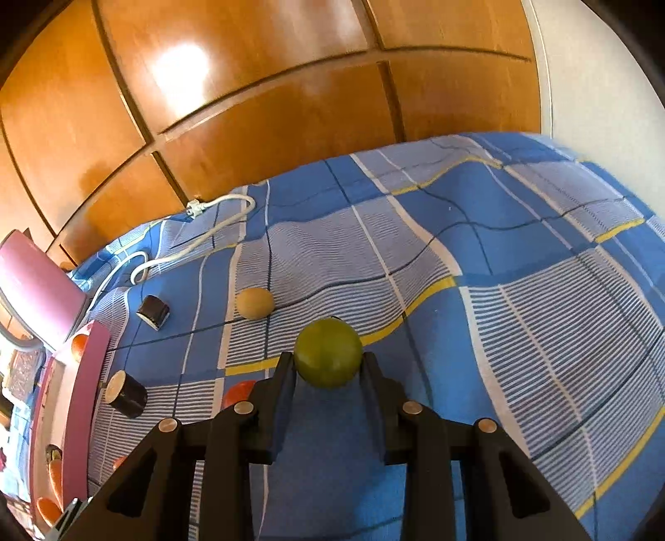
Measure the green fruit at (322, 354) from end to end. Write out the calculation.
Real span ~ 3.2 cm
Edge pixels: (294, 361), (362, 345)
Span in the image = sqrt((362 - 294)**2 + (361 - 345)**2) = 70 px
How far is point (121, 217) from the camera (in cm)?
36.8
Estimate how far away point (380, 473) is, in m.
0.093
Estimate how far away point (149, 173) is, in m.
0.332
